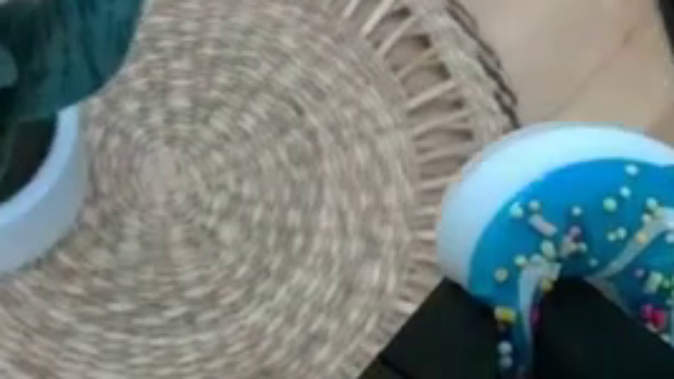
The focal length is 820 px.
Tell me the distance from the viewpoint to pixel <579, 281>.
approx. 9 cm
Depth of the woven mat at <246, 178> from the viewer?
approx. 41 cm
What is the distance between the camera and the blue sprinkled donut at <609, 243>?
approx. 9 cm
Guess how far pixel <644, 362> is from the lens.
approx. 7 cm
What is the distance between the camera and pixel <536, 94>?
approx. 47 cm
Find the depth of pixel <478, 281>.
approx. 9 cm
